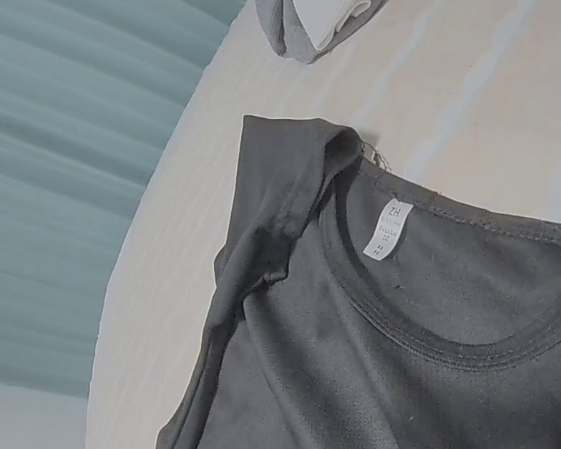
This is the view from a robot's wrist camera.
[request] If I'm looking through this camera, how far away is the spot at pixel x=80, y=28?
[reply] Approximately 129.3 centimetres.
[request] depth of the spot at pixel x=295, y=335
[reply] Approximately 20.6 centimetres.
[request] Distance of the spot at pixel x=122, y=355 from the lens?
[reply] Approximately 70.9 centimetres.
